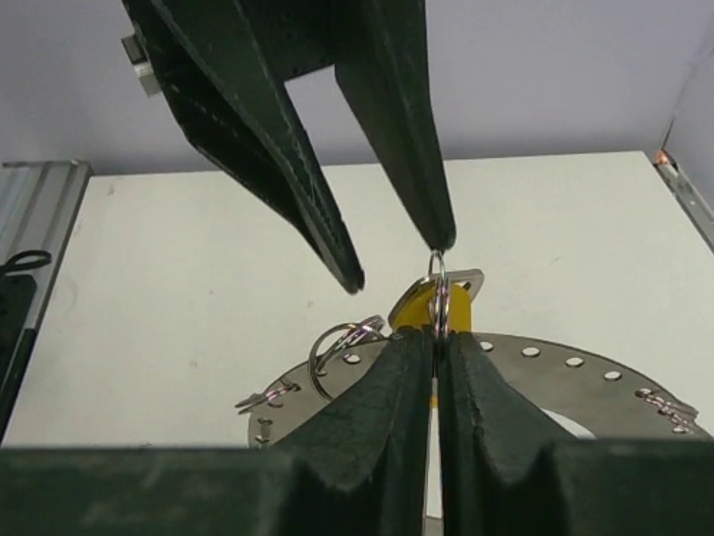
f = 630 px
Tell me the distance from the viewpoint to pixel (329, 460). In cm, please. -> ~7.5 centimeters
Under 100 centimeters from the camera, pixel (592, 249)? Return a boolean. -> True
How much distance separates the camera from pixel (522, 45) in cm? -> ~71.0 centimeters
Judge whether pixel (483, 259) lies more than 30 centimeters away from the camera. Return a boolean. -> True
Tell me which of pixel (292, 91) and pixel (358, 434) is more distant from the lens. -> Pixel (292, 91)
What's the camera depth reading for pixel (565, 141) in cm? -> ~81.5 centimeters
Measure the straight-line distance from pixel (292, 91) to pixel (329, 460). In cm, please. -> ~69.9 centimeters
